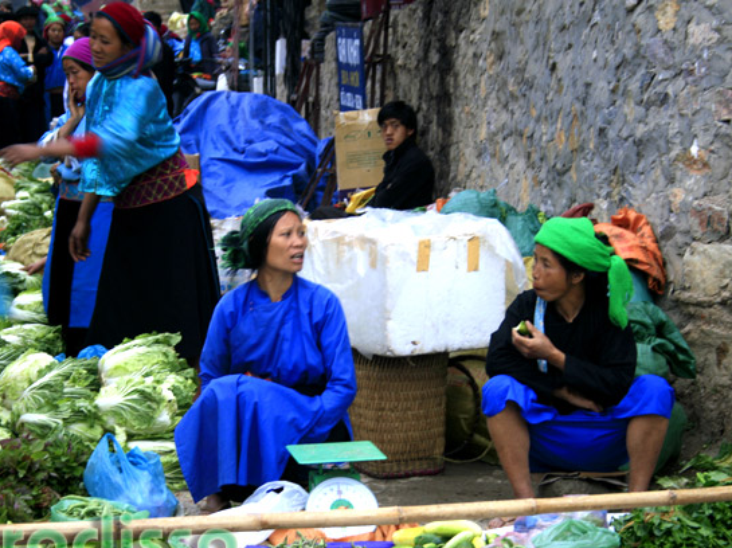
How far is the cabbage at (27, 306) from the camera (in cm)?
628.9
